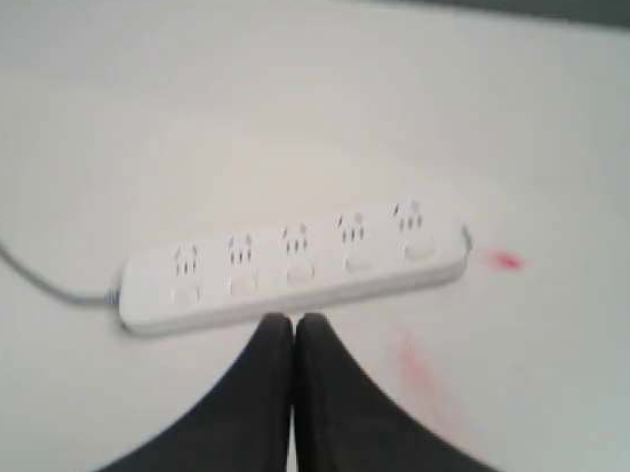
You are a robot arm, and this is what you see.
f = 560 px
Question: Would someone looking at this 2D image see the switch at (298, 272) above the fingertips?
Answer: Yes.

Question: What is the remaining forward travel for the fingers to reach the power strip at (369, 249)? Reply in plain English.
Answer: The along-axis distance from the fingertips to the power strip at (369, 249) works out to 0.262 m.

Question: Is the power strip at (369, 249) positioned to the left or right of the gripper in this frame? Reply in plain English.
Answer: Measured against the claw, the power strip at (369, 249) lies right.

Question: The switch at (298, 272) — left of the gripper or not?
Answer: no

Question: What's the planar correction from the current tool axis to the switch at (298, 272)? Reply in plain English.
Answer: The alignment correction needed for the switch at (298, 272) in gripper coordinates is 0.010 m right and 0.095 m down.

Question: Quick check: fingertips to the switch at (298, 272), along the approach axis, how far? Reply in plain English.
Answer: The forward distance from the fingertips along the gripper's pointing direction to the switch at (298, 272) is 0.258 m.

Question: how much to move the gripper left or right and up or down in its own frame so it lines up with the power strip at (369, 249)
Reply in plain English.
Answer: The in-plane displacement from the gripper axis to the power strip at (369, 249) amounts to 0.060 m right and 0.080 m down.

